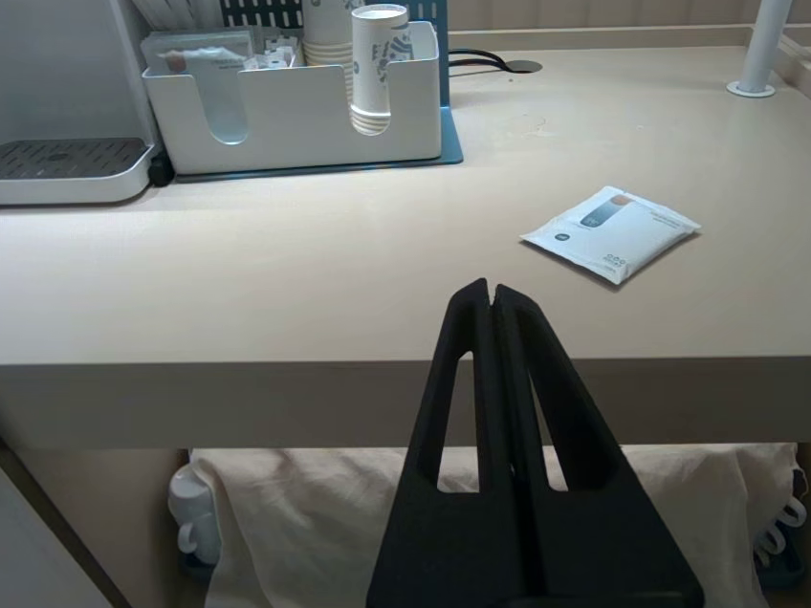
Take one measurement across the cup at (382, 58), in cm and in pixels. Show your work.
Physical span ≈ 5.4 cm
Endpoints: (353, 58), (411, 58)
Span in the image = 411 − 353 = 58 px
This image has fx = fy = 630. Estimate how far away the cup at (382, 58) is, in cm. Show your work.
Depth = focal length × physical span ÷ span in the image = 630 × 5.4 ÷ 58 = 58.7 cm
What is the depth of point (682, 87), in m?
0.79
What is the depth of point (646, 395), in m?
0.44
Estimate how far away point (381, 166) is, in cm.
63.8
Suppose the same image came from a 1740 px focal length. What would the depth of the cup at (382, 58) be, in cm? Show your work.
Depth = focal length × physical span ÷ span in the image = 1740 × 5.4 ÷ 58 = 162.0 cm
